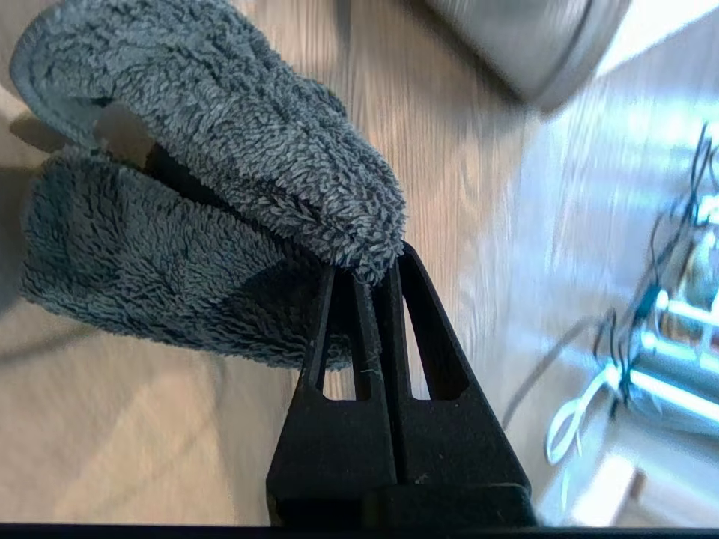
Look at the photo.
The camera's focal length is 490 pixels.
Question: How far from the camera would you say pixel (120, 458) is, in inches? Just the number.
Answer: 12.3

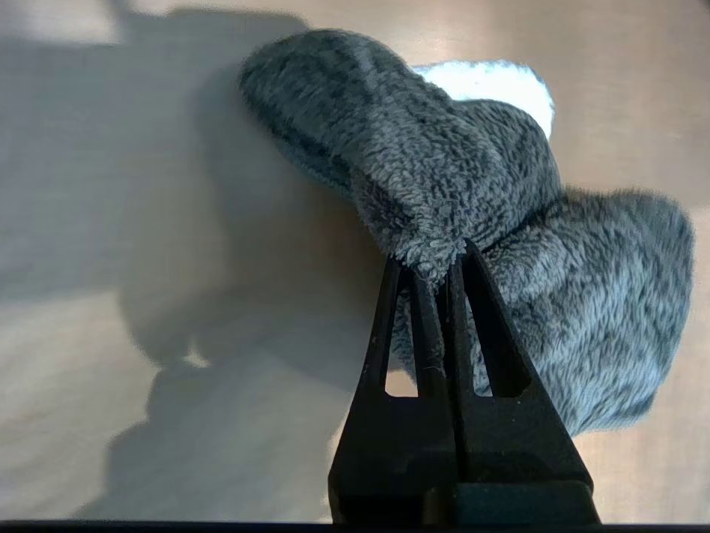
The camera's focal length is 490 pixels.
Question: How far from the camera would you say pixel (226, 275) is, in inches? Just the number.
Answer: 6.6

